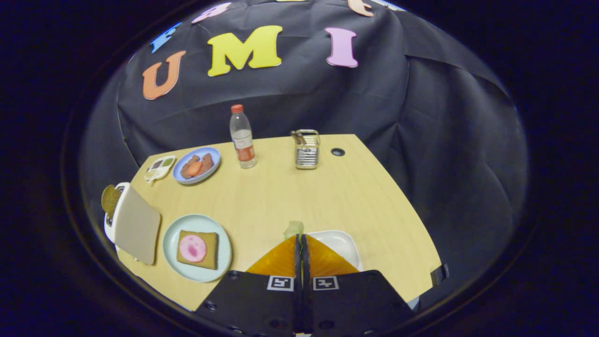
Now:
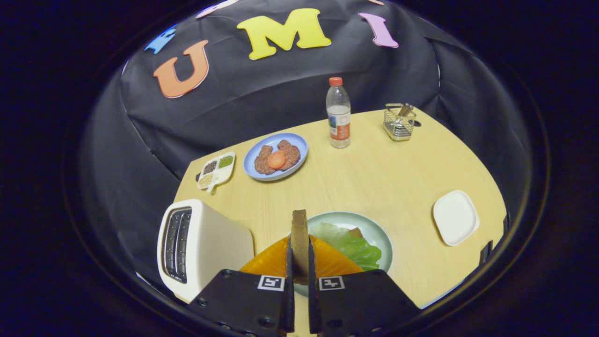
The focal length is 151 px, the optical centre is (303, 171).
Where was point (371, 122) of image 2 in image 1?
[287, 147]
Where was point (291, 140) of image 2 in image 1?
[212, 154]
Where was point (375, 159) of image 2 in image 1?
[265, 182]
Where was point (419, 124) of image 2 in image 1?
[342, 154]
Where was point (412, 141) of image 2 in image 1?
[316, 171]
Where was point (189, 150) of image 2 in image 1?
[151, 146]
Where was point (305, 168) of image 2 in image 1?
[210, 180]
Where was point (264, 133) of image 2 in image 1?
[203, 144]
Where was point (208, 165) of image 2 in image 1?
[157, 162]
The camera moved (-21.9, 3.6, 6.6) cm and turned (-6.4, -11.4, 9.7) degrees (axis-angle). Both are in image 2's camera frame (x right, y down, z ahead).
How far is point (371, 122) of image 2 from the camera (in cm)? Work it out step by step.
Match in image 1: (287, 147)
Lens distortion: too large to triangulate
Depth by eye ≈ 50.6 cm
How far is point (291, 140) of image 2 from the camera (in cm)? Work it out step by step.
Match in image 1: (212, 154)
Lens distortion: too large to triangulate
Depth by eye ≈ 50.1 cm
